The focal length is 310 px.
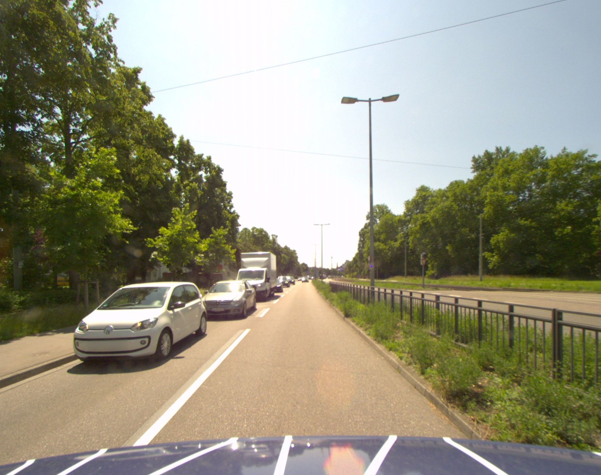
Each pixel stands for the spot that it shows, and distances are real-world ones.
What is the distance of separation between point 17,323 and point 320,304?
1266 cm

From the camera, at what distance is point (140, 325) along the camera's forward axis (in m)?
5.34

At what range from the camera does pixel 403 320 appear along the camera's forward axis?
27.8 feet

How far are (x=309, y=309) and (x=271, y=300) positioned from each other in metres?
6.64

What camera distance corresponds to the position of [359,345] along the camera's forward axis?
6.94m

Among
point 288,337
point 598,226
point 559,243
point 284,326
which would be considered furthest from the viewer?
point 559,243

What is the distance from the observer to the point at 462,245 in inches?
2428

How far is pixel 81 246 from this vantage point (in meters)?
10.1

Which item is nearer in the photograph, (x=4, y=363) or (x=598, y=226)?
(x=4, y=363)

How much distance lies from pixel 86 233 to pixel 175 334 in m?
7.21

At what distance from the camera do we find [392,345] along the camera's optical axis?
6.40m

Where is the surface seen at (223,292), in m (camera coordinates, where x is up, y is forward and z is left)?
(-2.42, 13.11, 3.40)

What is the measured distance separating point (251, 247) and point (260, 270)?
39.3m

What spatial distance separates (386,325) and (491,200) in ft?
200

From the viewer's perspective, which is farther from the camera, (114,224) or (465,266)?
(465,266)

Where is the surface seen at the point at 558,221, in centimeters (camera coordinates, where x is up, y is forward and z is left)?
(218, 5148, -4066)

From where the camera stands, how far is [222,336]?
839cm

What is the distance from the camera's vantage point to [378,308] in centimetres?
913

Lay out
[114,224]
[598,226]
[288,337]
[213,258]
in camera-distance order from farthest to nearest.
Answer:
[598,226]
[213,258]
[114,224]
[288,337]

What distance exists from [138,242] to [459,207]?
61.0 metres

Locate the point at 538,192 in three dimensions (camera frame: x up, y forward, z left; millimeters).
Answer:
(7230, 56035, -40323)

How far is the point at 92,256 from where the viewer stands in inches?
425

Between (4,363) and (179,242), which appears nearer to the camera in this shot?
(4,363)
